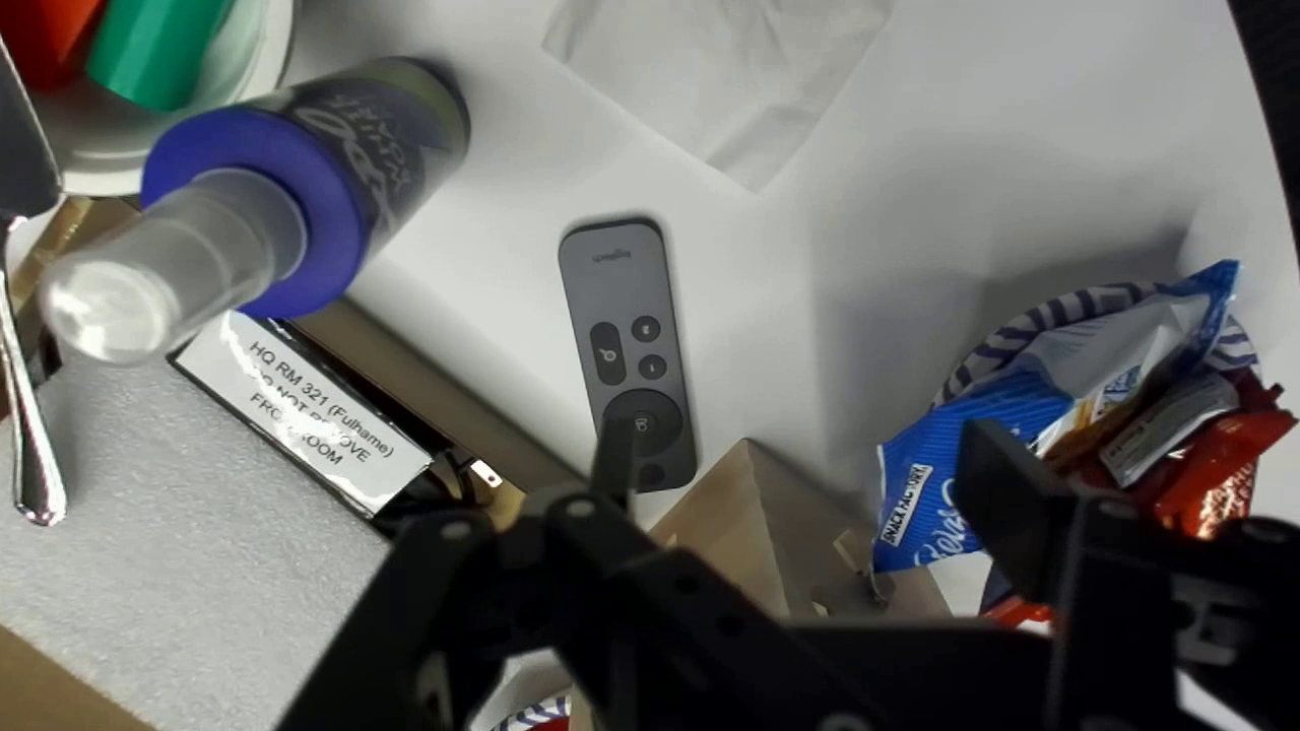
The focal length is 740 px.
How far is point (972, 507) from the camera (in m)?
0.154
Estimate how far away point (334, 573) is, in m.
0.331
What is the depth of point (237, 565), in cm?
31.7
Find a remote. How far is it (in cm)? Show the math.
Pixel: (626, 295)
Opposite edges: (581, 364), (679, 349)
Span in pixels = √((679 − 581)² + (364 − 349)²) = 99 px
Real span ≈ 4.6 cm
Depth = focal length × real span / span in pixels = 740 × 4.6 / 99 = 34.4 cm
